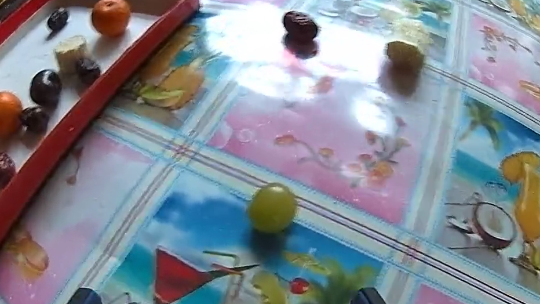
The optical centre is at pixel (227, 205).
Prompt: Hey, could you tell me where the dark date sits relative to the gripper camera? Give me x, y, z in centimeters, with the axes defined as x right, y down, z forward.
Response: (5.4, -12.8, 23.4)

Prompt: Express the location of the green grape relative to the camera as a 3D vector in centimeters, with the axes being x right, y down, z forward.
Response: (2.2, 0.5, 16.9)

